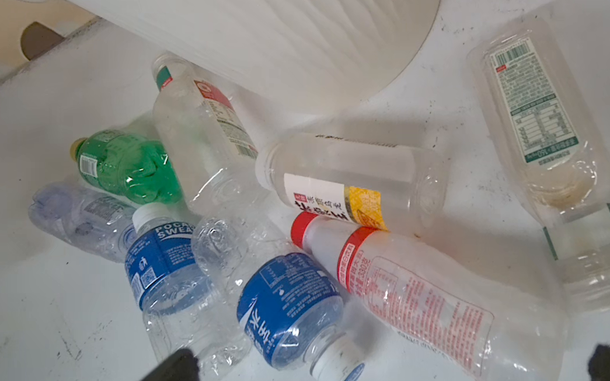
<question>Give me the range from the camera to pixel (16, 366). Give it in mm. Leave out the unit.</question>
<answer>557</answer>
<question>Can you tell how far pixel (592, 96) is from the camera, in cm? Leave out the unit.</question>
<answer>22.9</answer>
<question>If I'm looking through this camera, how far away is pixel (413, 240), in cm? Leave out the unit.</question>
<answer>25.7</answer>
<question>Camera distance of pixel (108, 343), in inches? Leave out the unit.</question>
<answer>18.6</answer>
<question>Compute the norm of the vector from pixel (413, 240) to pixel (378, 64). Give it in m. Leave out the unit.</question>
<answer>0.134</answer>
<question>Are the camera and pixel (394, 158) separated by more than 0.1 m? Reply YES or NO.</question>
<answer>YES</answer>
